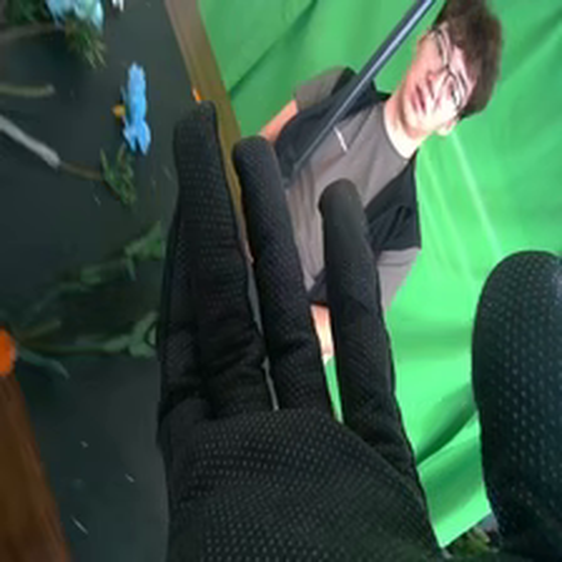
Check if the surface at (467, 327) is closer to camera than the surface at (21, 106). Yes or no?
No

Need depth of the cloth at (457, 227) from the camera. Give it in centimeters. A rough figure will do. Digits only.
128

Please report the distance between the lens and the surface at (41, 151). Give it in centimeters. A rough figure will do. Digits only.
18

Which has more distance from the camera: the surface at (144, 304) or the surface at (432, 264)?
surface at (432, 264)

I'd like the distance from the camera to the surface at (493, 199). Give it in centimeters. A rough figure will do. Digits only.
124

